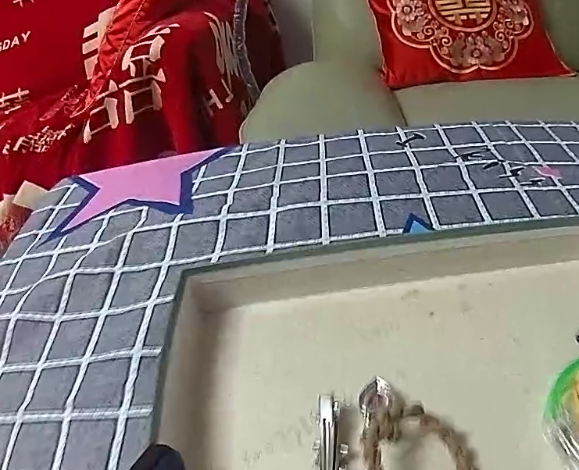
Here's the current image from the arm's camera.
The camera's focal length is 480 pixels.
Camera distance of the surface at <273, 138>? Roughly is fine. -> It's about 25 in away.
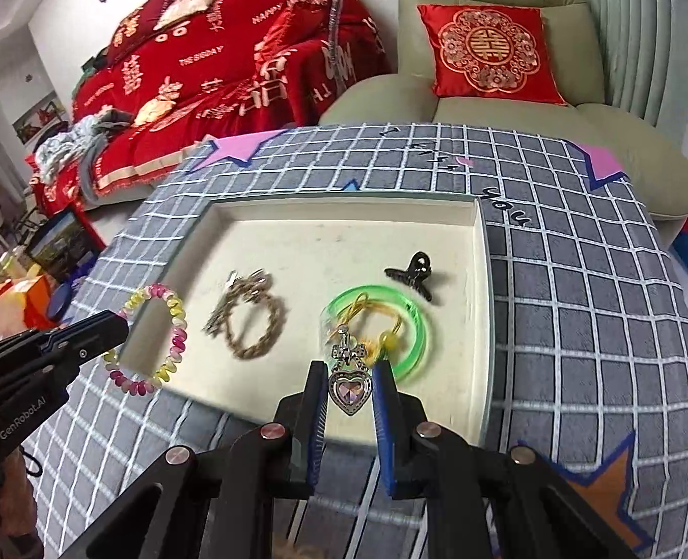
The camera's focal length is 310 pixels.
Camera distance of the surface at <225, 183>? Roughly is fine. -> It's about 16 in away.
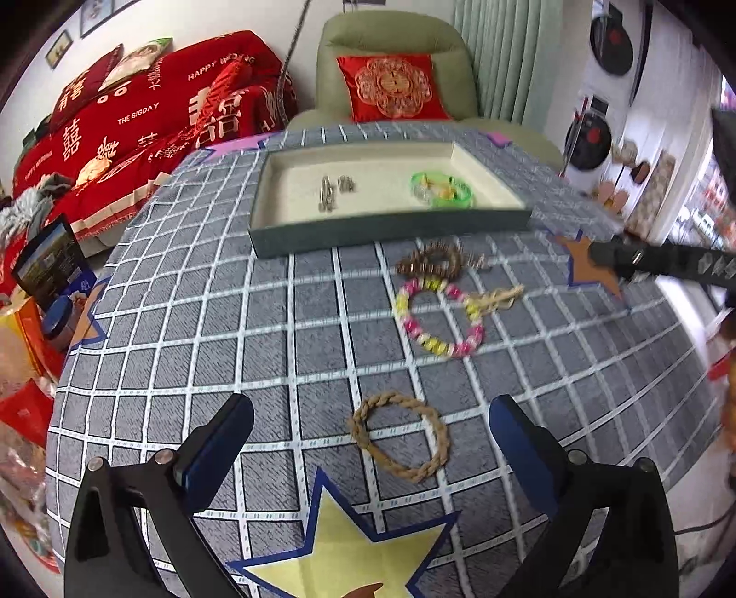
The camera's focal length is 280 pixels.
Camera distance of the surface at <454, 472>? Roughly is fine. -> It's about 6 in away.
